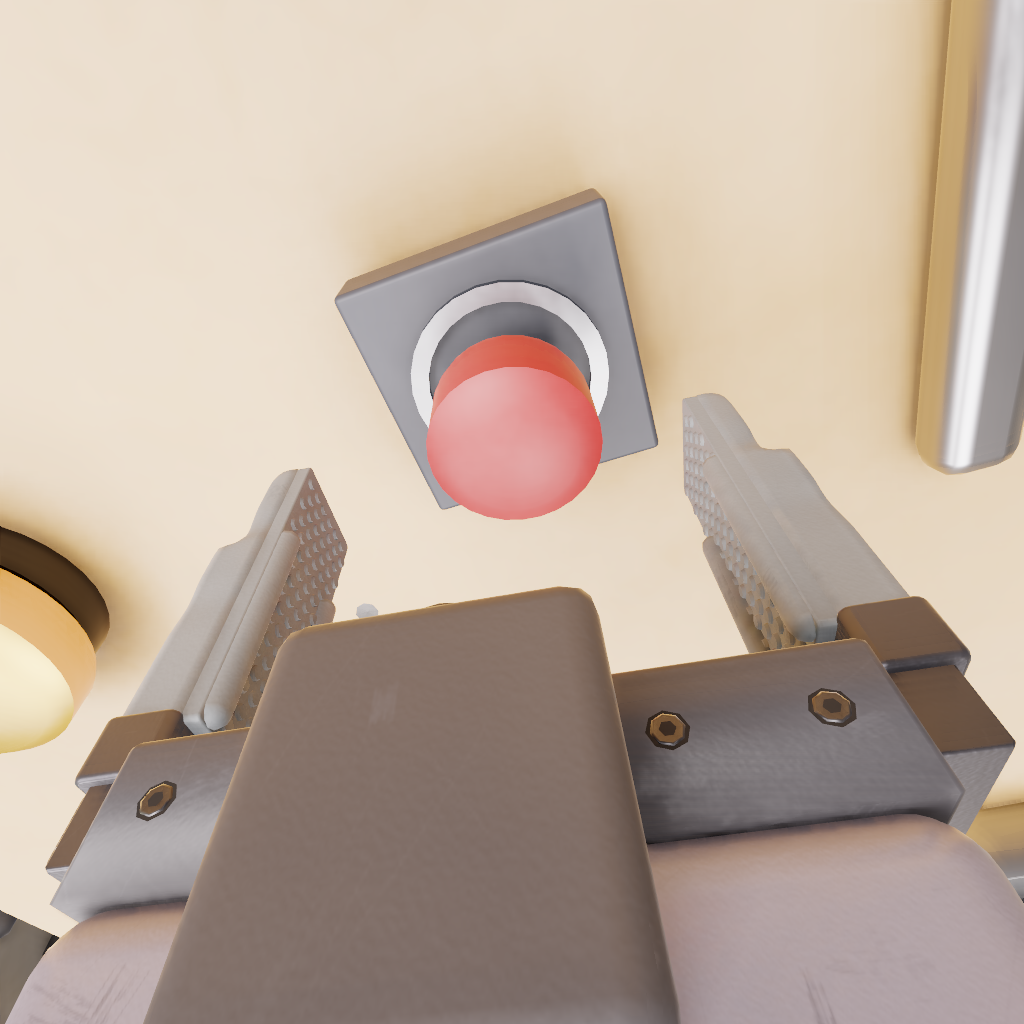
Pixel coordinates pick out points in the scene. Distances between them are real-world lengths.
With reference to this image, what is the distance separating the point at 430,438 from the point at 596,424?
4.6 centimetres

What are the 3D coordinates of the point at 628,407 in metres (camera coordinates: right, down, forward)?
(0.042, -0.038, 0.214)

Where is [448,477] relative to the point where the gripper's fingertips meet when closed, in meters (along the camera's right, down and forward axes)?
(-0.016, -0.001, 0.012)

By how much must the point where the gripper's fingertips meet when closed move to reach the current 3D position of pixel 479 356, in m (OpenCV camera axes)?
(-0.006, -0.034, 0.006)

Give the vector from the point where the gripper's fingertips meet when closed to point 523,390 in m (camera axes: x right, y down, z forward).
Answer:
(0.006, -0.022, -0.004)

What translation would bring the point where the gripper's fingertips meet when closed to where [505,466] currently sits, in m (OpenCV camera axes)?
(0.001, -0.004, 0.009)

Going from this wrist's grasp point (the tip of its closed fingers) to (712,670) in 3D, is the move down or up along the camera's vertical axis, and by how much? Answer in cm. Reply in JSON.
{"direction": "down", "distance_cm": 2.8}

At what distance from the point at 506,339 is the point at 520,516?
5.2 cm

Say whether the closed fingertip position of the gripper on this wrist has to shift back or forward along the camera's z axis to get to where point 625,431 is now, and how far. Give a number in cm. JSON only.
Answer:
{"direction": "forward", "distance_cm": 6.2}

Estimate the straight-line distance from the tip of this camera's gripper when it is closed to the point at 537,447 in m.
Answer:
0.014

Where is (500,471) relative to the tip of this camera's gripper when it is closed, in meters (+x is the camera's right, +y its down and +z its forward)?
(-0.001, -0.002, 0.010)

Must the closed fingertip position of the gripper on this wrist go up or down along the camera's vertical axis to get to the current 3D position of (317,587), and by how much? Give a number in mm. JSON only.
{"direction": "down", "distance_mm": 28}

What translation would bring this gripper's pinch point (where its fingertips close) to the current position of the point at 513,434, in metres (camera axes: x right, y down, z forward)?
(0.003, -0.012, 0.003)

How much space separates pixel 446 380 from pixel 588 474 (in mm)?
49

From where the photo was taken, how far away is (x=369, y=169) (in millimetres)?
196

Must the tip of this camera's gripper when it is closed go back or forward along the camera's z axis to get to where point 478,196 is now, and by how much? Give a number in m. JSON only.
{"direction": "forward", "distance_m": 0.044}

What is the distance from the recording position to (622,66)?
182 mm

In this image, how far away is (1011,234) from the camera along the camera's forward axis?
0.188m

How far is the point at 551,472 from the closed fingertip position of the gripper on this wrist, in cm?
1.8

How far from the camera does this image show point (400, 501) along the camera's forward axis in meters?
0.276
